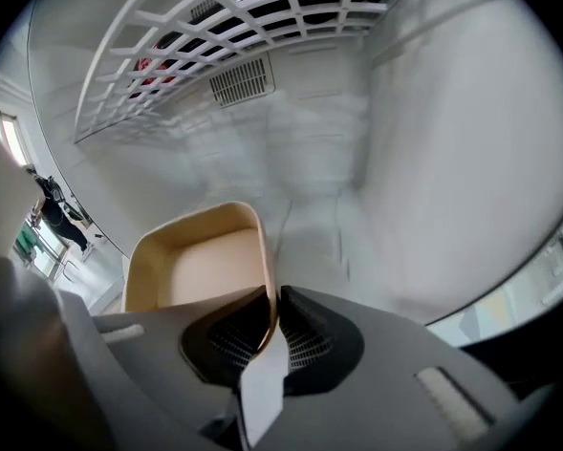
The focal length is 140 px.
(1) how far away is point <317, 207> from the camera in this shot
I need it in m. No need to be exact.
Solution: Approximately 0.21 meters
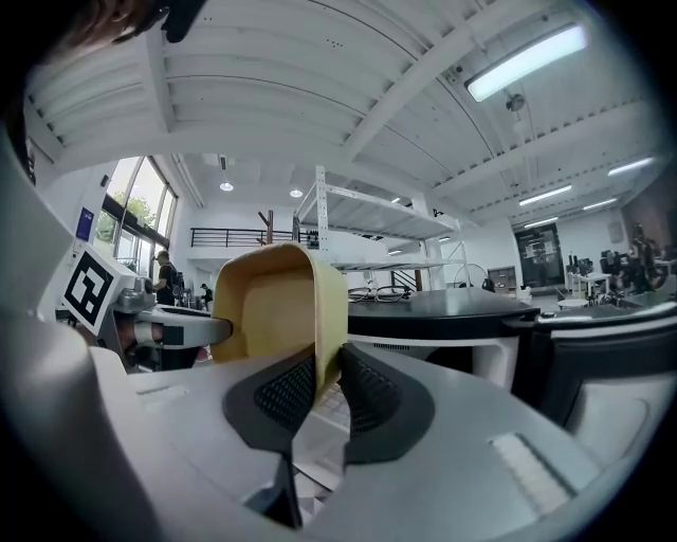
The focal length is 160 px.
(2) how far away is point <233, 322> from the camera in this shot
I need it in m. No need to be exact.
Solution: Approximately 0.16 meters
